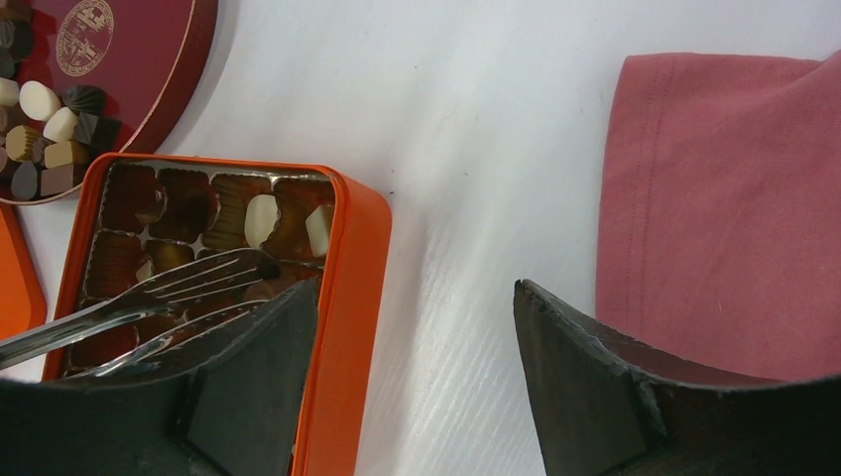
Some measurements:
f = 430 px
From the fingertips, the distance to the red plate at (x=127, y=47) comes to 34.9 cm.
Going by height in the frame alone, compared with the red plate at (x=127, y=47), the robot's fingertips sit lower.
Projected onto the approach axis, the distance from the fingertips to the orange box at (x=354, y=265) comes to 4.4 cm.
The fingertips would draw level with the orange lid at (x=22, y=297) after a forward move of 10.3 cm.
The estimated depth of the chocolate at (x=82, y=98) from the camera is 33.4 cm.
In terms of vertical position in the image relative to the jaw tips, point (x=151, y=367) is further down.
